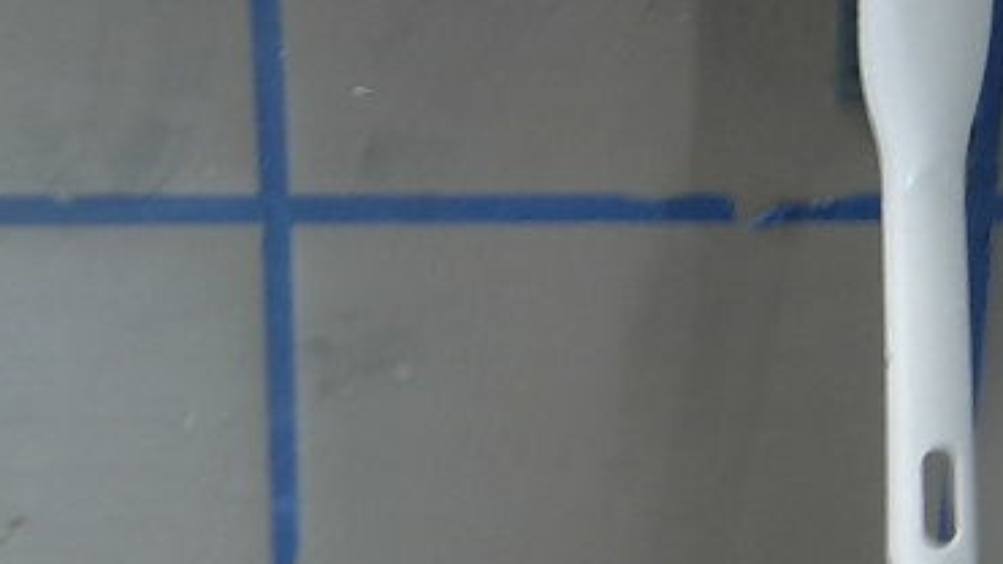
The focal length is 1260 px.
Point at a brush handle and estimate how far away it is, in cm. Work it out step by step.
Position in the image: (933, 478)
Edges: (887, 375), (971, 373)
Span in pixels = √((971 - 887)² + (375 - 373)²) = 84 px
Physical span ≈ 2.4 cm
Distance = focal length × physical span / span in pixels = 1260 × 2.4 / 84 = 36.0 cm
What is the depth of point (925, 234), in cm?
36.7
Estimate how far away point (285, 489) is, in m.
0.438
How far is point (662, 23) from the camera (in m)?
0.408
